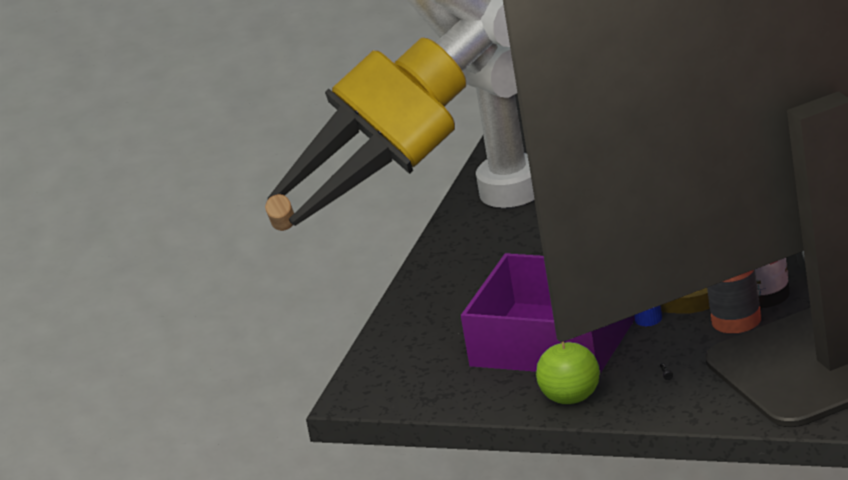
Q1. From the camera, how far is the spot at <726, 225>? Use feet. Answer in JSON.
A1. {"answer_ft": 10.9}

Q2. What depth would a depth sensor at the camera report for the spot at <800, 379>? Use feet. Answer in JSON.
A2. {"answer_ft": 11.1}

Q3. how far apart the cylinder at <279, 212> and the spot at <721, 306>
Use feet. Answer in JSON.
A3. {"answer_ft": 1.5}

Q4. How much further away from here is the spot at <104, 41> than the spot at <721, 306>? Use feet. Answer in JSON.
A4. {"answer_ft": 9.9}

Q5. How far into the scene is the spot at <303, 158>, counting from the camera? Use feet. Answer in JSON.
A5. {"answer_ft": 11.9}

